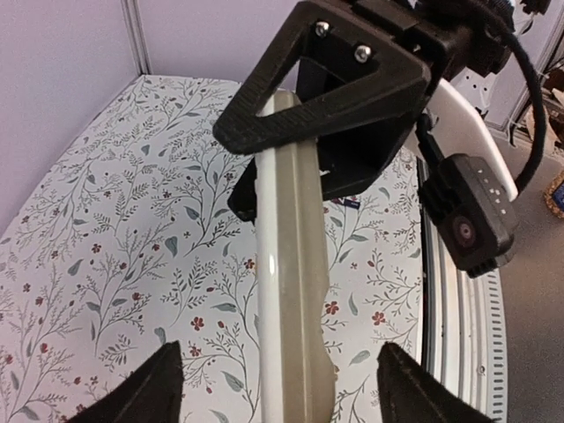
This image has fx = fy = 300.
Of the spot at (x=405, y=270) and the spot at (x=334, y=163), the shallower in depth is the spot at (x=334, y=163).
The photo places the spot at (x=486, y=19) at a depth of 0.109 meters.
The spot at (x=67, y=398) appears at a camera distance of 0.260 meters.
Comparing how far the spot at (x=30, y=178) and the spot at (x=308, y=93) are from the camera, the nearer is the spot at (x=308, y=93).
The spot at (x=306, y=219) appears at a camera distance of 0.090 meters.
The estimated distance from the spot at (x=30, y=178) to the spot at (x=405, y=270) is 0.696 meters.
